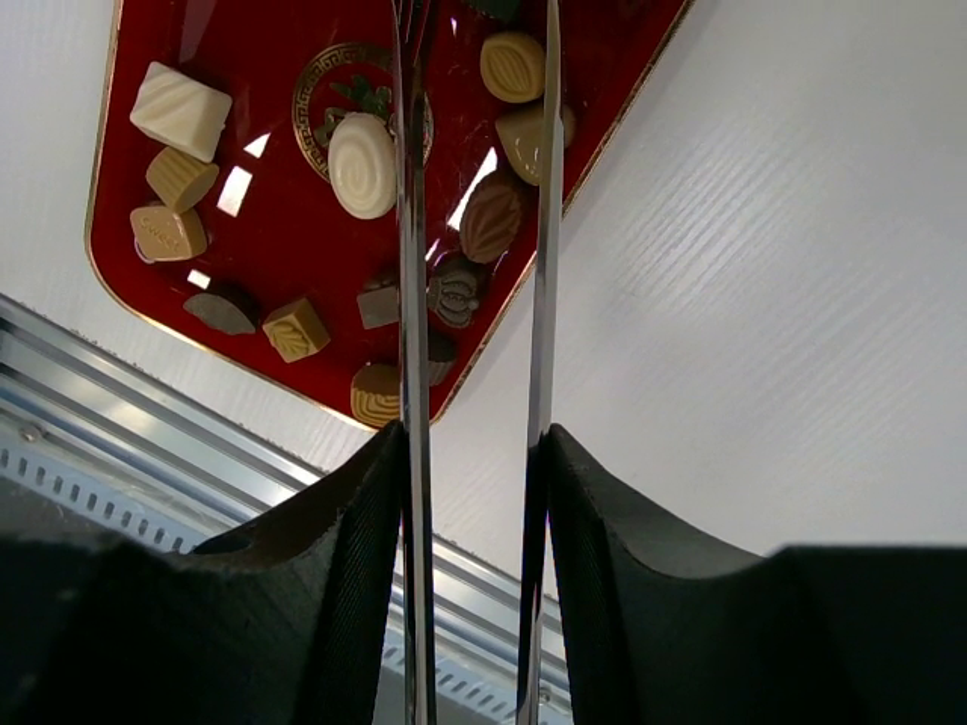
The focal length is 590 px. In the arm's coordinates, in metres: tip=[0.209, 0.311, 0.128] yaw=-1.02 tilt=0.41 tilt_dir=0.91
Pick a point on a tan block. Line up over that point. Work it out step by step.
Tan block: at (293, 328)
Going straight down, the gripper lands at: (514, 296)
Offset right in the image: about -0.095 m
Offset up in the image: about -0.021 m
Image right, in the arm's axes = (cos(yaw), sin(yaw)) = (cos(-1.02), sin(-1.02)) = (0.523, -0.852)
Image up, in the arm's axes = (-sin(yaw), cos(yaw)) = (0.852, 0.523)
Move = offset right * image right + offset up * image up = -0.095 * (0.523, -0.852) + (-0.021) * (0.852, 0.523) = (-0.068, 0.070) m
Target = tip + move = (0.209, 0.311) + (-0.068, 0.070) = (0.141, 0.381) m
Distance to move = sqrt((-0.068)^2 + 0.070^2) = 0.098 m
Lined up before moving (within 0.02 m)? 0.098 >= 0.02, so no
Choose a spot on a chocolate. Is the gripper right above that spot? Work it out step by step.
Chocolate: at (491, 218)
Going straight down, the gripper lands at: (514, 296)
Offset right in the image: about -0.009 m
Offset up in the image: about 0.030 m
Image right, in the arm's axes = (cos(yaw), sin(yaw)) = (cos(-1.02), sin(-1.02)) = (0.523, -0.852)
Image up, in the arm's axes = (-sin(yaw), cos(yaw)) = (0.852, 0.523)
Move = offset right * image right + offset up * image up = -0.009 * (0.523, -0.852) + 0.030 * (0.852, 0.523) = (0.021, 0.023) m
Target = tip + move = (0.209, 0.311) + (0.021, 0.023) = (0.230, 0.334) m
Distance to move = sqrt(0.021^2 + 0.023^2) = 0.031 m
Lined up (within 0.02 m)? 0.031 >= 0.02, so no
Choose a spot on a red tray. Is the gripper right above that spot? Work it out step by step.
Red tray: at (290, 245)
Going straight down, the gripper lands at: (514, 296)
Offset right in the image: about -0.097 m
Offset up in the image: about 0.012 m
Image right, in the arm's axes = (cos(yaw), sin(yaw)) = (cos(-1.02), sin(-1.02)) = (0.523, -0.852)
Image up, in the arm's axes = (-sin(yaw), cos(yaw)) = (0.852, 0.523)
Move = offset right * image right + offset up * image up = -0.097 * (0.523, -0.852) + 0.012 * (0.852, 0.523) = (-0.041, 0.089) m
Target = tip + move = (0.209, 0.311) + (-0.041, 0.089) = (0.168, 0.400) m
Distance to move = sqrt((-0.041)^2 + 0.089^2) = 0.098 m
Lined up (within 0.02 m)? 0.098 >= 0.02, so no
